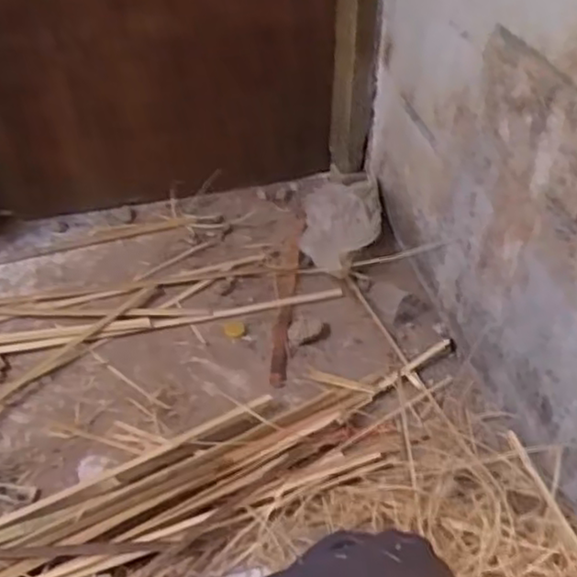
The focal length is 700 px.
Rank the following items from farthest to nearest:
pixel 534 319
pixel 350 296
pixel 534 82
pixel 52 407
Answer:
pixel 350 296 > pixel 52 407 > pixel 534 319 > pixel 534 82

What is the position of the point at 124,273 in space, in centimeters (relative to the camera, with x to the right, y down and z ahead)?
(-33.6, -3.0, 143.7)

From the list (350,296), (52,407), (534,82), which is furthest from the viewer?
(350,296)

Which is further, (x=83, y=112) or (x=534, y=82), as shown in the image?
(x=83, y=112)

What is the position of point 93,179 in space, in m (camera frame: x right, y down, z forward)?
(-0.422, -0.236, 1.522)

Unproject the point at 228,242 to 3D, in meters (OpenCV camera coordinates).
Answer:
(-0.126, -0.097, 1.487)

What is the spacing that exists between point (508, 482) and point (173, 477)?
1.629ft

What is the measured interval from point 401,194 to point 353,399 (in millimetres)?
456

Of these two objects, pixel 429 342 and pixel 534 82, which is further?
pixel 429 342

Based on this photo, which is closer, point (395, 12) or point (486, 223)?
point (486, 223)

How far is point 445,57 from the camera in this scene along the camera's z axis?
1.162m

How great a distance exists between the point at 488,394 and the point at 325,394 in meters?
0.276

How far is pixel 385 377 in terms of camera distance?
123.3 cm

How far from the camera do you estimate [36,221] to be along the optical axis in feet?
4.925

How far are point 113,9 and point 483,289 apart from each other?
0.844m

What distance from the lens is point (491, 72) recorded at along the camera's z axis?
1.022m

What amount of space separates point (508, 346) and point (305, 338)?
1.180 feet

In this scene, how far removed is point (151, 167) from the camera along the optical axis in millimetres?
1548

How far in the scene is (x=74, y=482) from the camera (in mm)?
1081

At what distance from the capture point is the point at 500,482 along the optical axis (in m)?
1.014

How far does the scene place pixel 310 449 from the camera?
111.9cm

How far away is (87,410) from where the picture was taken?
1.206m

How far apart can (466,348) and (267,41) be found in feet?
2.426
